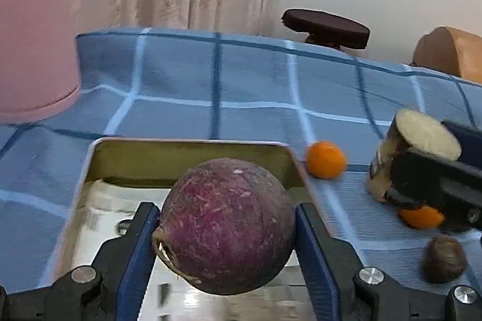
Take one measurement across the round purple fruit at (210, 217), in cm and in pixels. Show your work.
Real size ≈ 4.6 cm
Edge pixels: (167, 196), (289, 257)
Apparent size = √((289 - 167)² + (257 - 196)²) = 136 px
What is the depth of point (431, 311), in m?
0.064
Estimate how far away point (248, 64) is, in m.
0.443
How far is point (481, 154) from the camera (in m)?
0.112
